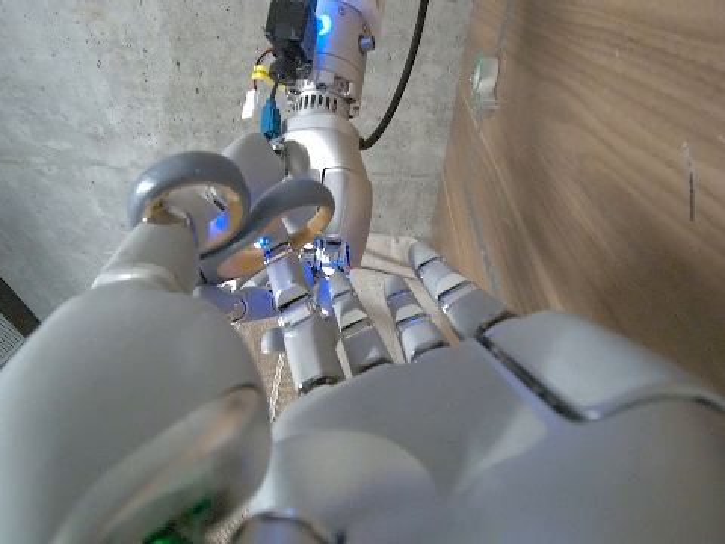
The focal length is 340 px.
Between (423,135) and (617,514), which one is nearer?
(617,514)

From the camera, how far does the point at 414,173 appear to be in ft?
2.657

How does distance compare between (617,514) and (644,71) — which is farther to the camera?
(644,71)

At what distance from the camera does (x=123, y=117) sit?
0.759m

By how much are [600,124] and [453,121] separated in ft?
1.609

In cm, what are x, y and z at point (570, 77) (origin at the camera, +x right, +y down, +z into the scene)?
(16.1, -14.0, 28.5)

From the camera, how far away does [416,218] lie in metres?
0.883

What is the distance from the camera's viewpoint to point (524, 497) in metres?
0.053

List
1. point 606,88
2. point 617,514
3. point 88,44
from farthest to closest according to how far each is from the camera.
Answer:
point 88,44 > point 606,88 > point 617,514

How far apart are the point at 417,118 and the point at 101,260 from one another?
106.7 centimetres

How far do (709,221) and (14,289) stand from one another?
179.5cm

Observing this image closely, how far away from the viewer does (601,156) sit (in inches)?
9.43

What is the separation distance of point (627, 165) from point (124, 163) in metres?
1.013

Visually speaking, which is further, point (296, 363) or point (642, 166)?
point (642, 166)

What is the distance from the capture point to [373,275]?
813 mm

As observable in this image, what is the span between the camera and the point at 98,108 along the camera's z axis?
74.9 cm

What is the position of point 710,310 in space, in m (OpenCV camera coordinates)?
(0.147, 0.015, 0.159)

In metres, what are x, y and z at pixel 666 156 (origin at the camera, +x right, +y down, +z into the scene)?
(0.153, -0.054, 0.189)

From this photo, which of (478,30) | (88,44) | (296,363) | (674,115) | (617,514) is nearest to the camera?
(617,514)

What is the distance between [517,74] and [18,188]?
50.16 inches

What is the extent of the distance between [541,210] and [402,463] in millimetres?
309

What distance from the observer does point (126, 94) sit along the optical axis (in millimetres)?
727

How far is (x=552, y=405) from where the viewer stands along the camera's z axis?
63 millimetres
